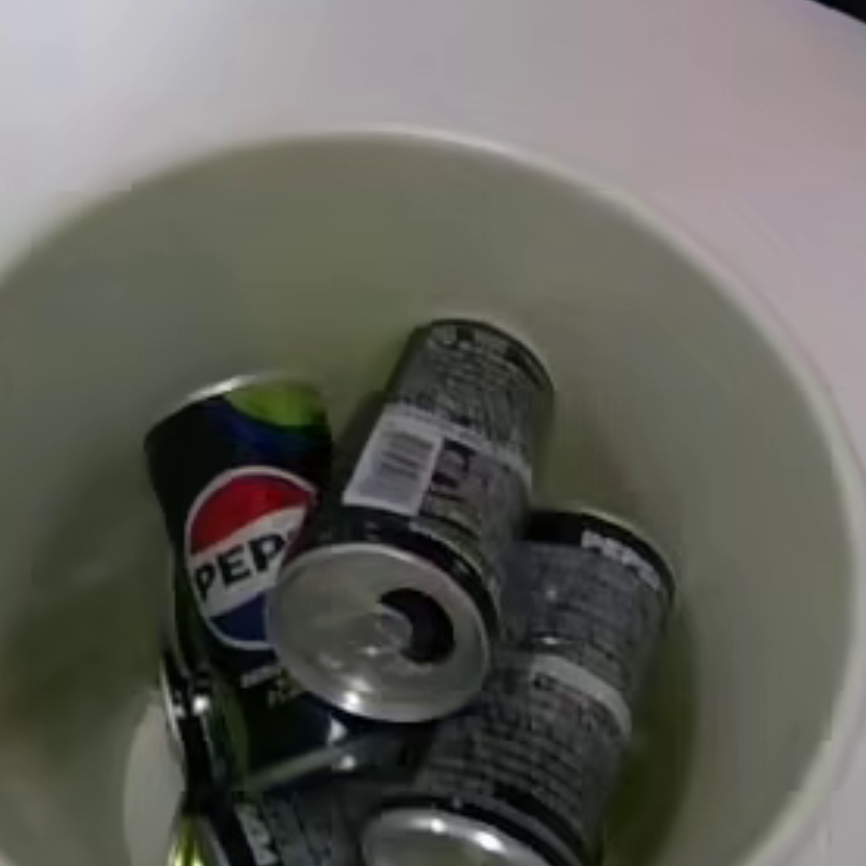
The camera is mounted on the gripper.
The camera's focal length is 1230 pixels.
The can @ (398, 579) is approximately 45 millimeters in width.
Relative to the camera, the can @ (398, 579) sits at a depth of 271 millimeters.
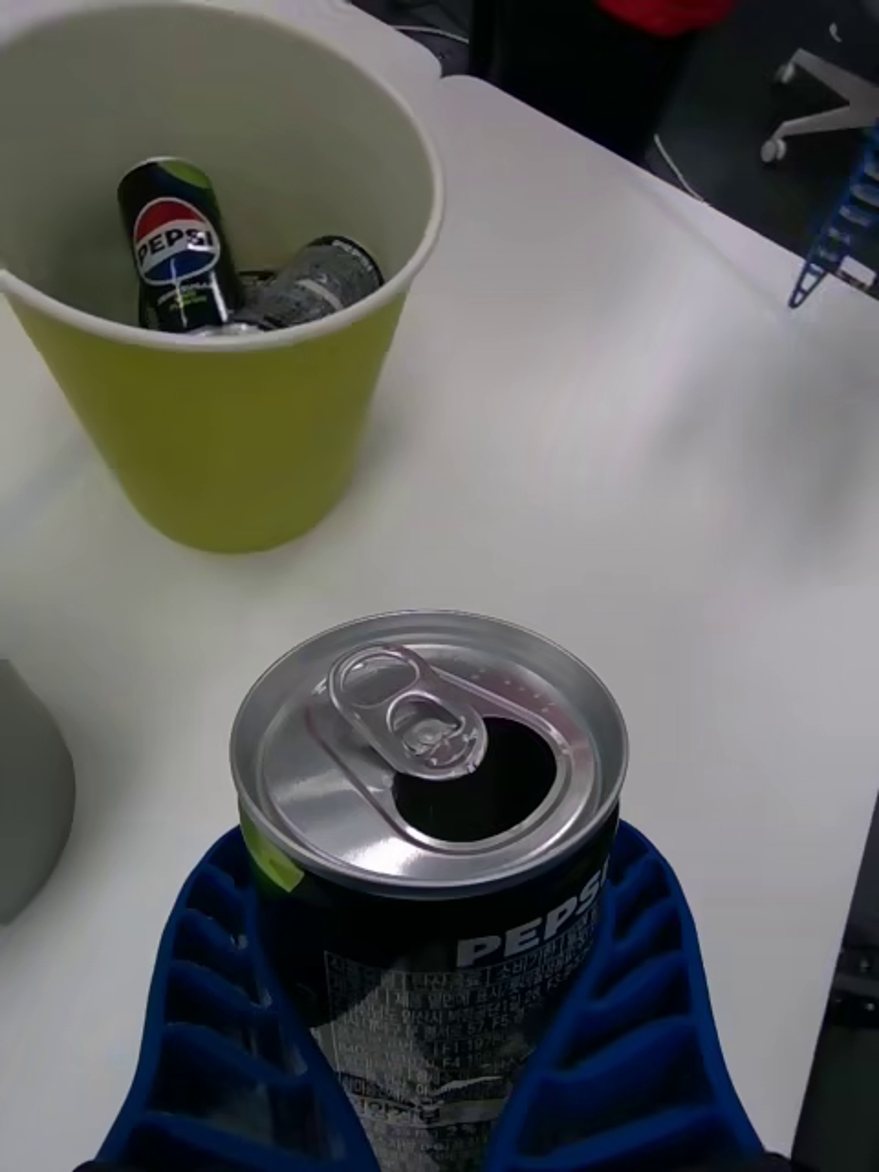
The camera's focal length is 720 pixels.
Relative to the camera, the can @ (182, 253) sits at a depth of 365 millimeters.
